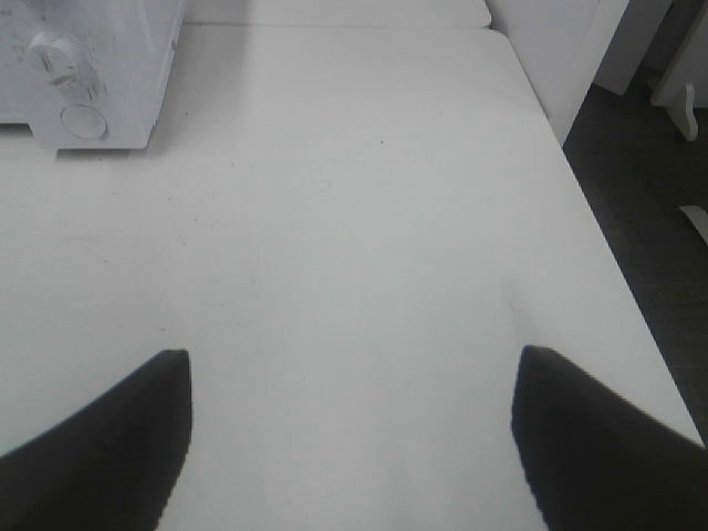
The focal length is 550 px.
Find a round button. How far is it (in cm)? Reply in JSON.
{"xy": [80, 118], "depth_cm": 47.2}
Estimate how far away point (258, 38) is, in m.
0.663
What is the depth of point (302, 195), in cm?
49.8
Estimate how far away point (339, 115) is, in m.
0.576
